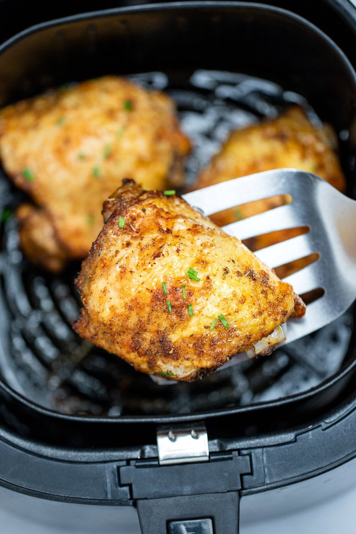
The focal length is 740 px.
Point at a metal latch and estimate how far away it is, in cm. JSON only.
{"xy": [182, 444], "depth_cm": 44.0}
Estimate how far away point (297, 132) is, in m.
0.55
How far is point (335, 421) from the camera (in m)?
0.44
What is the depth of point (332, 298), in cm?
48.3
